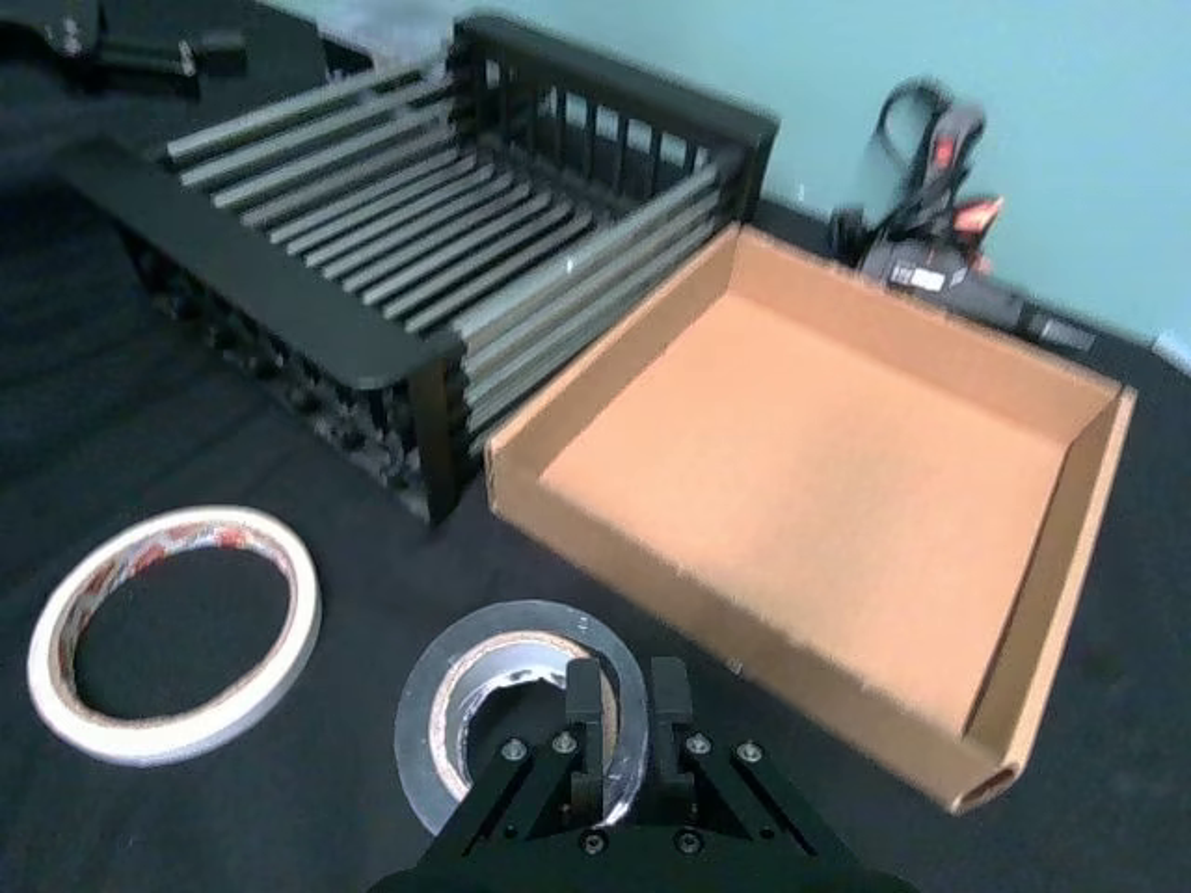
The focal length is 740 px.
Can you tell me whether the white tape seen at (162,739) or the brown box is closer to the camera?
The white tape

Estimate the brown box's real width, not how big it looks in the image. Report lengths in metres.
0.203 m

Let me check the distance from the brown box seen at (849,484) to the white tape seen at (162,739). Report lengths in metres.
0.275 m

